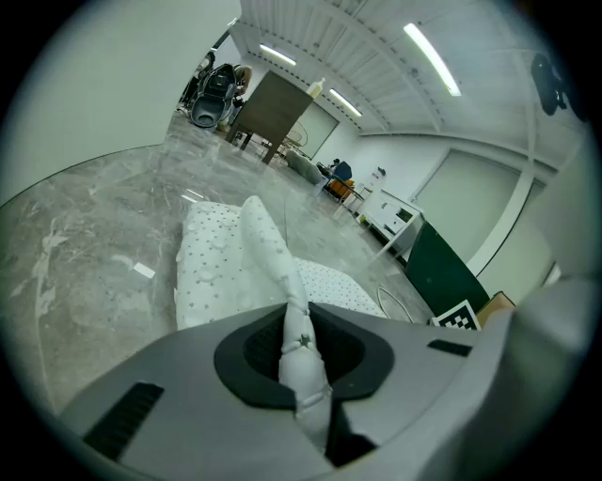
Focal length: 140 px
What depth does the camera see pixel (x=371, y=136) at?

Around 438.2 centimetres.

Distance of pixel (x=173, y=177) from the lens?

Depth: 26.9 centimetres.

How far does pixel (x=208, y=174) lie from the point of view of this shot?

39.5 centimetres, roughly.

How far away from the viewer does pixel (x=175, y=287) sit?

11.8 centimetres.

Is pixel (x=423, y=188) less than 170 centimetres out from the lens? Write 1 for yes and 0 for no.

0

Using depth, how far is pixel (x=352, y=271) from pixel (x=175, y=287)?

50.5 centimetres or so.

